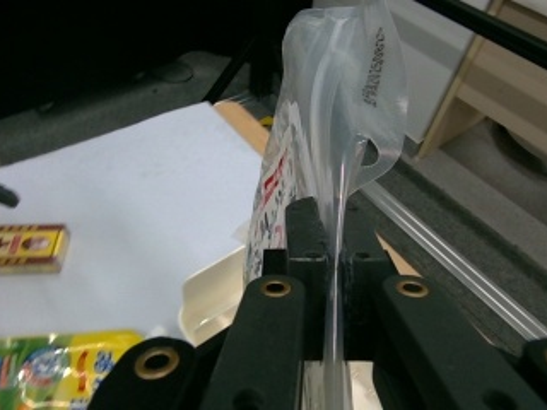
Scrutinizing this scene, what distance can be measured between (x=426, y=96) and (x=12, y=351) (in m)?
1.440

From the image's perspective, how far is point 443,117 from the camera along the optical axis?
140.9 centimetres

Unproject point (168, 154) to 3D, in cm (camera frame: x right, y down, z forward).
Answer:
(-17.1, -8.2, 61.4)

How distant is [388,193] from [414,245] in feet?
0.758

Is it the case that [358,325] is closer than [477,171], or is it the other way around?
[358,325]

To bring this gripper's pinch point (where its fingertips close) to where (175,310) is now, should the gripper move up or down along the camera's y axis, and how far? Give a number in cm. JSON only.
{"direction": "down", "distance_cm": 12.0}

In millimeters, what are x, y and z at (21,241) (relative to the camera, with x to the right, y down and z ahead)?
(-308, 45, 464)

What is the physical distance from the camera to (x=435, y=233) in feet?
4.337

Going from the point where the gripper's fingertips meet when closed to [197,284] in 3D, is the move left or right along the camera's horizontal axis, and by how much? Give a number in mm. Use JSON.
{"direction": "left", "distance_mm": 92}

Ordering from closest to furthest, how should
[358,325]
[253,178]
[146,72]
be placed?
1. [358,325]
2. [253,178]
3. [146,72]

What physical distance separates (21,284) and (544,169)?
1899mm

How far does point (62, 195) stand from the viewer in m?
0.543

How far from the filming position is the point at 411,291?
0.070 m

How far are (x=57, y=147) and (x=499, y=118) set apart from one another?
1622 millimetres

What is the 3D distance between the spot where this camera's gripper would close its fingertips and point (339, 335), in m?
0.040

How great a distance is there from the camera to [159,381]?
5.2 cm

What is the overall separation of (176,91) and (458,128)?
1.296 meters

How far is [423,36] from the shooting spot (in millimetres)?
1301

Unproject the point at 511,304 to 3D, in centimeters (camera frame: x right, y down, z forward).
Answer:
(76.6, 32.2, 115.6)

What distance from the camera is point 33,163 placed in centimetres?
57.7

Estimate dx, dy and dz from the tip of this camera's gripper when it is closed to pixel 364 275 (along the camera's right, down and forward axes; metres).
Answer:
(0.006, 0.008, -0.035)

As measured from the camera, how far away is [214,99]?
63.58 inches

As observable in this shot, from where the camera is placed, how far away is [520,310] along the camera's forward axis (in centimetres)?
114.7

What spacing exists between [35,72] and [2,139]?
29.2cm

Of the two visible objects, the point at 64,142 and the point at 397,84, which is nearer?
the point at 397,84

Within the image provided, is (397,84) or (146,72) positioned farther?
(146,72)

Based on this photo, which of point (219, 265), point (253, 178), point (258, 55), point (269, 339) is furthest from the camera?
point (258, 55)
